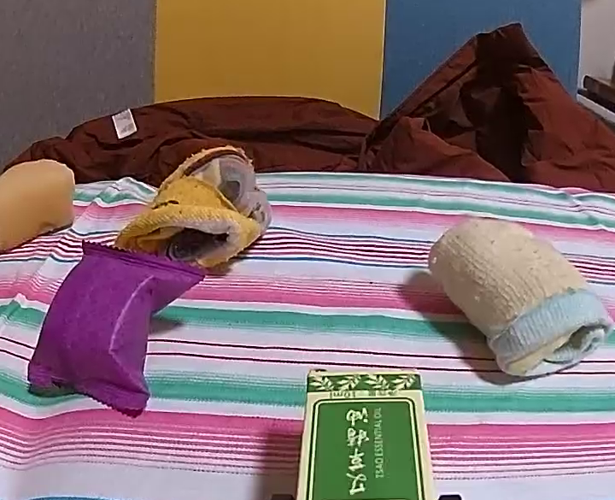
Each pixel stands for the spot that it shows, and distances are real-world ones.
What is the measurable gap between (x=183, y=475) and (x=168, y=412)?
2.9 cm

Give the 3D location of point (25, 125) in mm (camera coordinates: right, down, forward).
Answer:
(-517, -255, 853)

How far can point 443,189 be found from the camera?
36.8cm

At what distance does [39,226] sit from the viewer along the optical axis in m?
0.292

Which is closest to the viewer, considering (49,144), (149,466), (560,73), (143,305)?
(149,466)

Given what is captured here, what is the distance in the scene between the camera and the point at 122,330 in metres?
0.169

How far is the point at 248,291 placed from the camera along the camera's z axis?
24.1 centimetres

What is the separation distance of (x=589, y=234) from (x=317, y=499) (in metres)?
0.301

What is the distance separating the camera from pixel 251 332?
8.40 inches

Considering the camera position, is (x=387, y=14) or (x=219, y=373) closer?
(x=219, y=373)

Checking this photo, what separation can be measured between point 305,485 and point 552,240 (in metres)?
0.263

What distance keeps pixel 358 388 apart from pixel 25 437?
0.127m

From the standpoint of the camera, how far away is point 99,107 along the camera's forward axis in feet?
2.802

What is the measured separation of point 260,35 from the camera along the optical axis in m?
0.830

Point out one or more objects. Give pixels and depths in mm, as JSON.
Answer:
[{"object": "cream sock roll", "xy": [518, 296], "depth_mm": 189}, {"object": "purple packet", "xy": [103, 321], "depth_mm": 169}, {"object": "sponge block", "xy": [26, 202], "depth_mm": 281}, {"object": "yellow sock roll", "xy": [197, 214], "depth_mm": 228}, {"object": "brown garment", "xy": [462, 125], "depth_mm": 773}, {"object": "chair", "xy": [274, 5], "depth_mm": 817}]

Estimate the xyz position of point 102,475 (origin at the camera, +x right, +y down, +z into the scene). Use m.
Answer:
(-0.067, 0.067, 0.145)

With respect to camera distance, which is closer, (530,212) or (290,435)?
(290,435)

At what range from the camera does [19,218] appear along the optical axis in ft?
0.920
